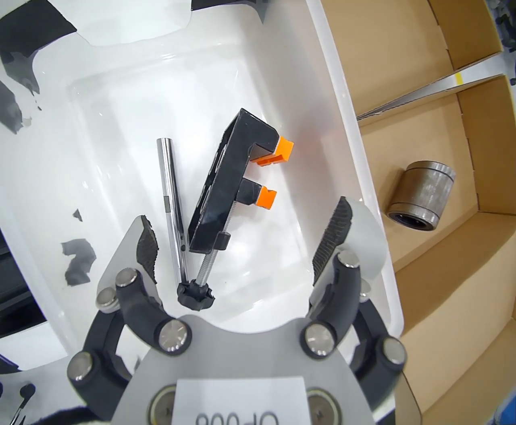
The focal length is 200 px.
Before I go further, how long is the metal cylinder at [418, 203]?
Maybe 8.3 cm.
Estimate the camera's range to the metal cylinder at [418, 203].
Around 20.7 cm.
